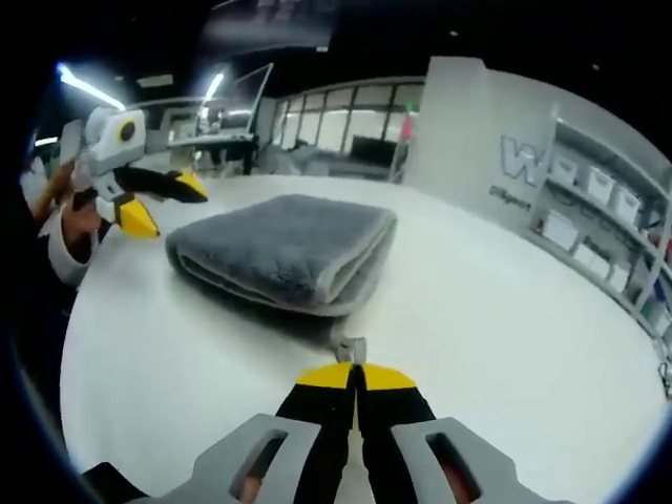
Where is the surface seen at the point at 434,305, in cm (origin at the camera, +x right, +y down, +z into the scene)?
(8.5, 4.5, 21.5)

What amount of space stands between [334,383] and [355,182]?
874 mm

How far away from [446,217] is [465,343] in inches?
21.43

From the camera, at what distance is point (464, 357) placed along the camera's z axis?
0.154 meters

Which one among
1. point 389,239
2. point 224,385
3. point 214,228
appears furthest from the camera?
point 389,239

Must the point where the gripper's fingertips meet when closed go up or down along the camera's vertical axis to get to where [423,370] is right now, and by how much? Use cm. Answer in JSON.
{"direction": "down", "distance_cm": 2.2}

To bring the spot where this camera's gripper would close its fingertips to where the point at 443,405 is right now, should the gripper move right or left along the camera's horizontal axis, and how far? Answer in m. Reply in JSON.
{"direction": "right", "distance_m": 0.049}

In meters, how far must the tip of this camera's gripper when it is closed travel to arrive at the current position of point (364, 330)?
0.040

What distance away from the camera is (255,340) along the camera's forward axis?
0.135 m

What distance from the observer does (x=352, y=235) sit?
0.181 metres

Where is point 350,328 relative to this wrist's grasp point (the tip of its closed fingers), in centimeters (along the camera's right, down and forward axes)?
(-1.2, -0.4, 3.8)

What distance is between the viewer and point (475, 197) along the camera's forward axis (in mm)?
2384

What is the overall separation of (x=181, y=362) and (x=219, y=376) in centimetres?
2.9

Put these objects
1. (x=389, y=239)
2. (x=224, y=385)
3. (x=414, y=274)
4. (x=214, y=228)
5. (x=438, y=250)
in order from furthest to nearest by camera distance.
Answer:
(x=438, y=250)
(x=414, y=274)
(x=389, y=239)
(x=214, y=228)
(x=224, y=385)

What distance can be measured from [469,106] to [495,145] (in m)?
0.602

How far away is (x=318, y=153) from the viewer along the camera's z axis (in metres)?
2.291

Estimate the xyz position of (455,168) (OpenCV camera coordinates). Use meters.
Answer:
(1.322, -1.177, 2.436)

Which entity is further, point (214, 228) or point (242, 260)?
point (214, 228)

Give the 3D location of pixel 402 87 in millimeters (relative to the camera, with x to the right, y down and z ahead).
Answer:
(907, -3037, 2953)

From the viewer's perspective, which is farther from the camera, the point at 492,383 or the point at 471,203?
the point at 471,203

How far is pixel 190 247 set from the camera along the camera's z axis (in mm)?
140

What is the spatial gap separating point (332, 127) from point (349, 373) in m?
4.978

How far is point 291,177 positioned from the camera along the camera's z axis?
26.99 inches

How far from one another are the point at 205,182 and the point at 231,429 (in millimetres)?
618

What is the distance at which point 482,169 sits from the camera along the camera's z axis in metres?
2.212

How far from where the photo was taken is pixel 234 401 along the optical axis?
0.092 meters

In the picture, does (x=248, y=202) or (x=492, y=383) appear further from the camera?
(x=248, y=202)
